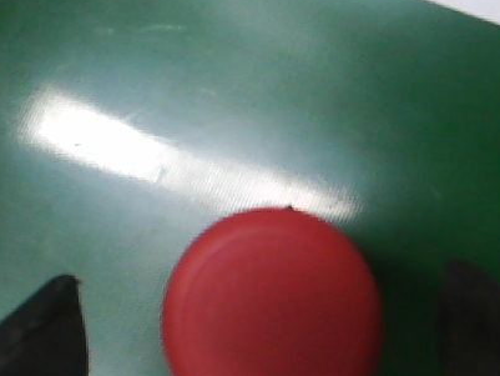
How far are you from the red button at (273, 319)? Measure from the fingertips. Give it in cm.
0.3 centimetres
